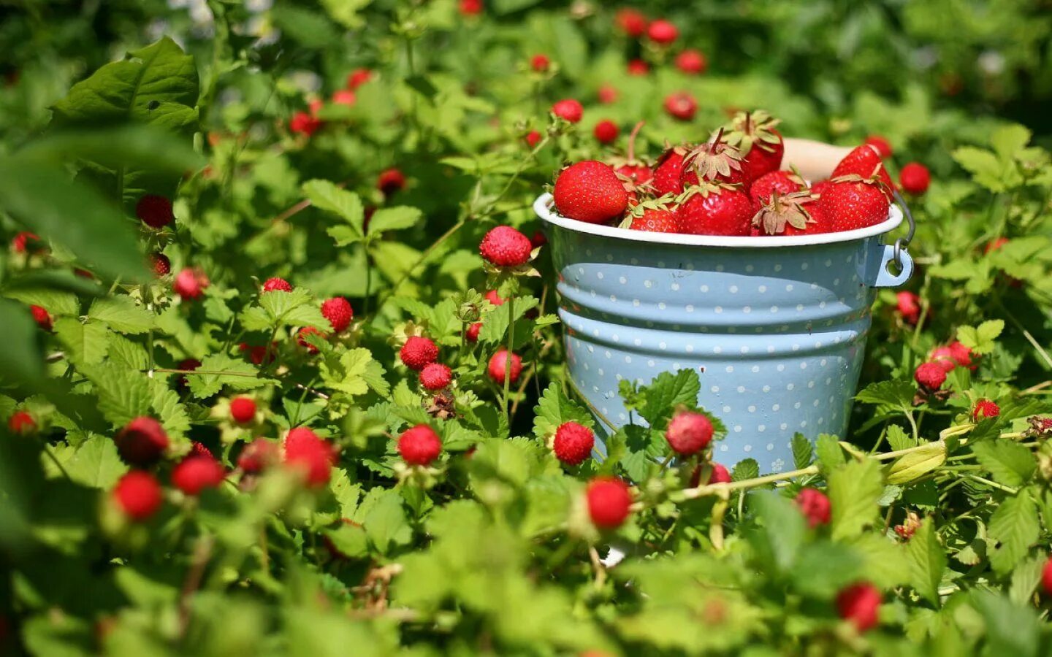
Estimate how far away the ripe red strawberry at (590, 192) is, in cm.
89.7
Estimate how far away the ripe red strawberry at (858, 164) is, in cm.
92.7
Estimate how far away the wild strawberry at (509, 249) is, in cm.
88.3
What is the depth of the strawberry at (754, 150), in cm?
94.0
